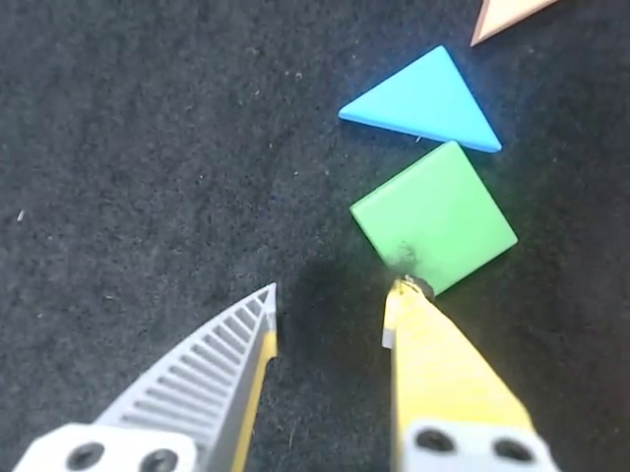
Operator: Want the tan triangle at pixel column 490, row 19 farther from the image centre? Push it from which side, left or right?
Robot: left
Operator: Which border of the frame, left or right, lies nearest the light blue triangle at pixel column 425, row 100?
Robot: right
